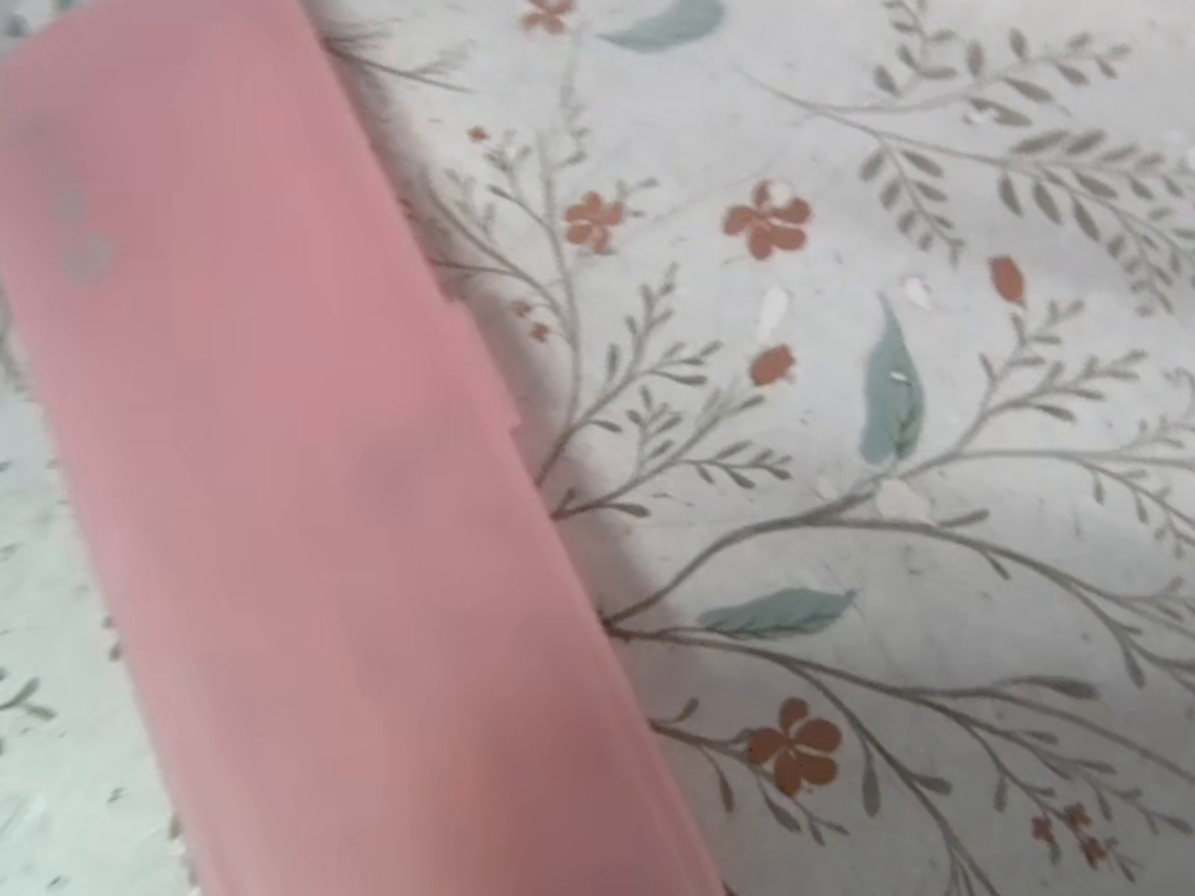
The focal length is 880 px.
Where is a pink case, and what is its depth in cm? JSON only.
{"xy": [454, 865], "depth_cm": 15.0}
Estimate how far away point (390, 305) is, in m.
0.176
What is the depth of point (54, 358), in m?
0.177
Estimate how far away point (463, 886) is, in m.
0.149
